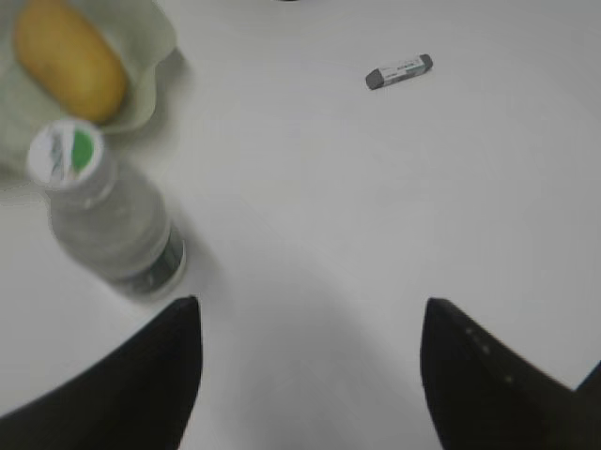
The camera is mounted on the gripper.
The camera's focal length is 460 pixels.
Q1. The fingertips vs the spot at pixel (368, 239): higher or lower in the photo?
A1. lower

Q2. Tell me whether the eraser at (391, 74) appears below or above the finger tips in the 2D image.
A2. above

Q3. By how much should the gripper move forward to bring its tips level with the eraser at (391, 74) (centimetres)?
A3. 34.0

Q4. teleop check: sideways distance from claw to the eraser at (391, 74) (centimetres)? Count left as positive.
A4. -7.8

